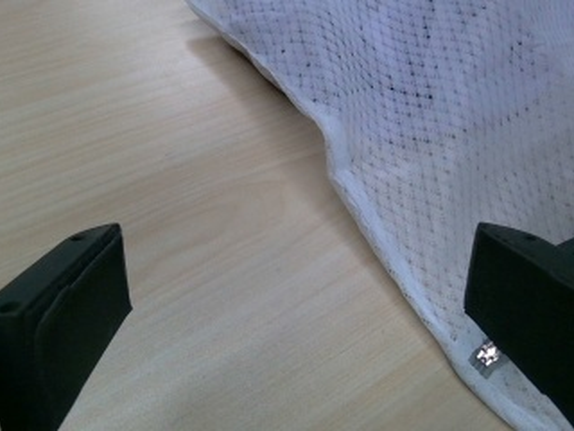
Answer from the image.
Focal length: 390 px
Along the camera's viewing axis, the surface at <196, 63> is 10 inches out.
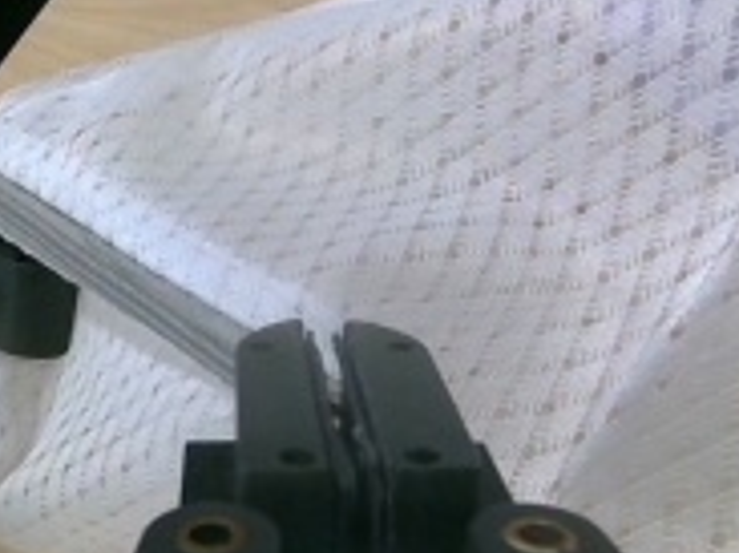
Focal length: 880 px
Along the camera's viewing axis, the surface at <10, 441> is 7 inches out.
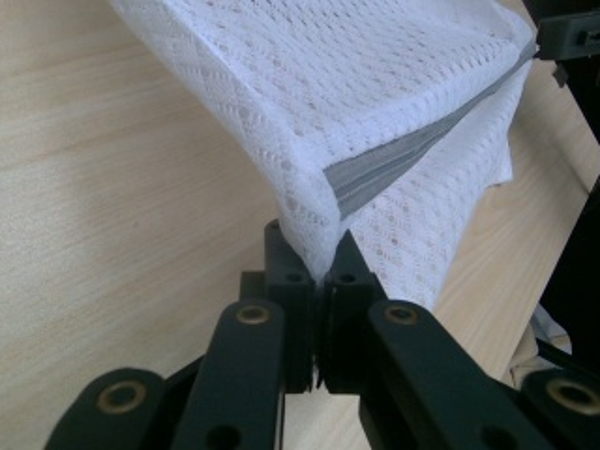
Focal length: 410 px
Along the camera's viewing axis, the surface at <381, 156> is 7 inches out.
